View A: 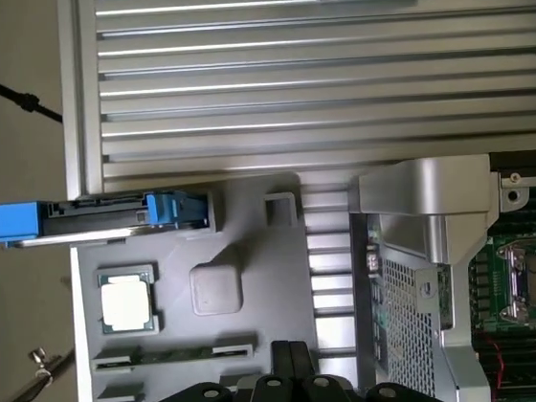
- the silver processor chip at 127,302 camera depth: 13.2 inches.
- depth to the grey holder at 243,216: 13.9 inches.
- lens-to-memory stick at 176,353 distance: 13.4 inches.
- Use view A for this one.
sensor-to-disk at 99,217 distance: 8.1 inches.
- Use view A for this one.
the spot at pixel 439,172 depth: 7.5 inches.
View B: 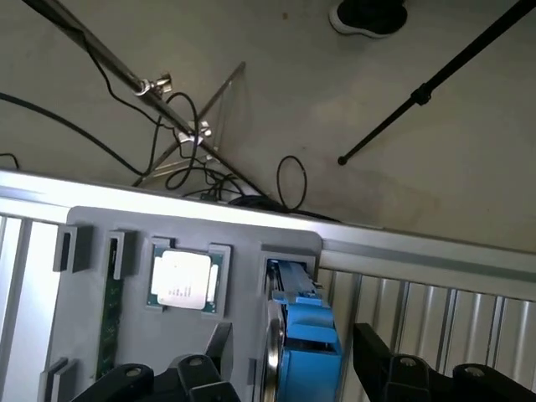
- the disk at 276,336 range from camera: 4.6 inches.
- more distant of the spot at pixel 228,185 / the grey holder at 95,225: The spot at pixel 228,185.
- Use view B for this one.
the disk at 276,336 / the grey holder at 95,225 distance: 8.1 inches.
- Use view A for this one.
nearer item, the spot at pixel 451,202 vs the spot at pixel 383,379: The spot at pixel 451,202.
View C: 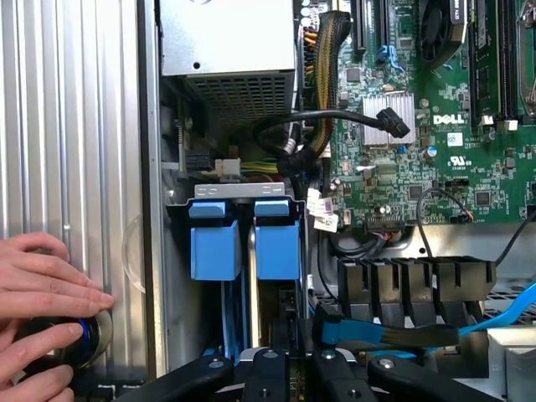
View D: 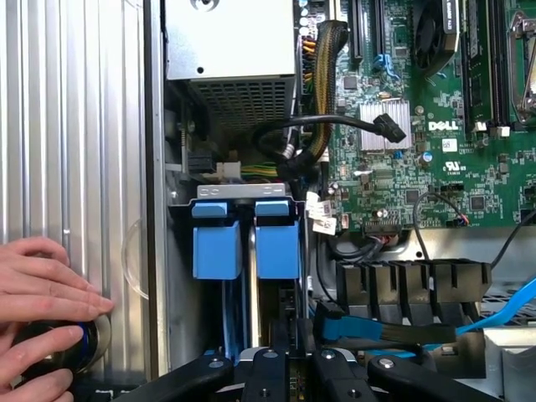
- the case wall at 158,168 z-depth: 6.0 inches.
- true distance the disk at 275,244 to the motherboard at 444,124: 8.9 inches.
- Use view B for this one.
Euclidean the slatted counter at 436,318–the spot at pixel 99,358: 10.4 inches.
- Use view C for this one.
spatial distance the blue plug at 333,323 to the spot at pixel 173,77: 5.1 inches.
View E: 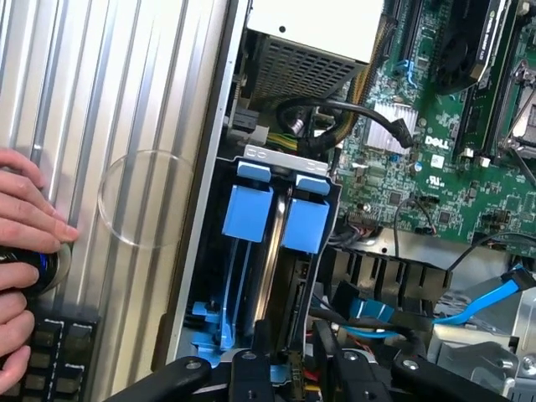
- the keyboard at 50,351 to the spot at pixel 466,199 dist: 16.4 inches.
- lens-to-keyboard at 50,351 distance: 11.1 inches.
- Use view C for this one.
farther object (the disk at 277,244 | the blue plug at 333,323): The disk.
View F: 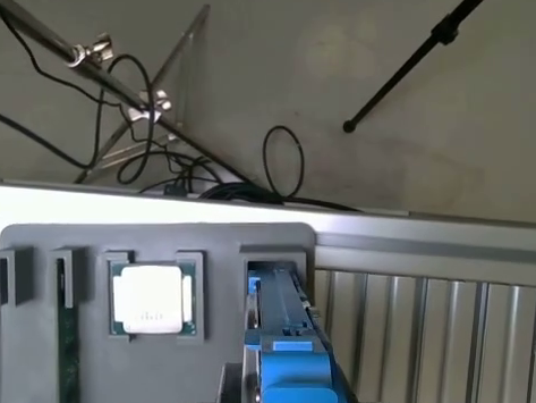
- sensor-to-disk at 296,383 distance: 3.8 inches.
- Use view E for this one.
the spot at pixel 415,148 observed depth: 12.7 inches.
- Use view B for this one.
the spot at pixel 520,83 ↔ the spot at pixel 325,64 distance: 26.7 inches.
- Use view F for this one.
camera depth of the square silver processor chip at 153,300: 10.7 inches.
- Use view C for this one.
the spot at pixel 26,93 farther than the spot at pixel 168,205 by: 6.6 inches.
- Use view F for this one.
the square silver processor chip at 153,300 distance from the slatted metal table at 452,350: 7.8 inches.
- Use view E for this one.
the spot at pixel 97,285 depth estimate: 12.3 inches.
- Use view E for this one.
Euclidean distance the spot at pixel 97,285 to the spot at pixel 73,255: 1.4 inches.
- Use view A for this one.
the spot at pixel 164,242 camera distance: 13.8 inches.
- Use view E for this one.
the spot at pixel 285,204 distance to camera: 7.0 inches.
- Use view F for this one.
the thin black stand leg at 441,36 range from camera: 27.2 inches.
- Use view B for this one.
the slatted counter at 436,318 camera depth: 10.7 inches.
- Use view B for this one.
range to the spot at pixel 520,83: 44.2 inches.
